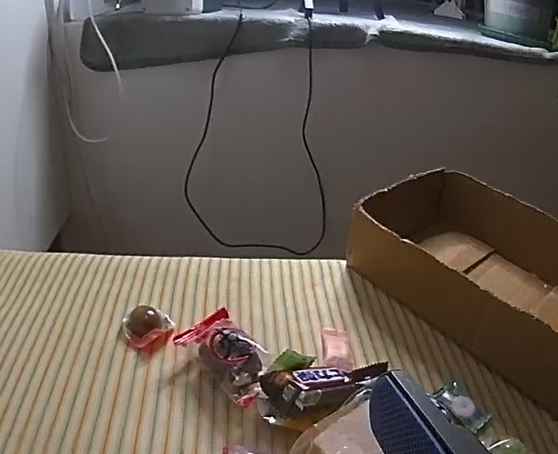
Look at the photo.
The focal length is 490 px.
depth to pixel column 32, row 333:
13.2 inches.
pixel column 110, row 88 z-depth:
25.8 inches.
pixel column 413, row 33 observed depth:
26.0 inches.
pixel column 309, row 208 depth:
30.5 inches.
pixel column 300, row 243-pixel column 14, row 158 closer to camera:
Pixel column 14, row 158.
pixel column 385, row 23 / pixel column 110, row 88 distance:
16.7 inches.
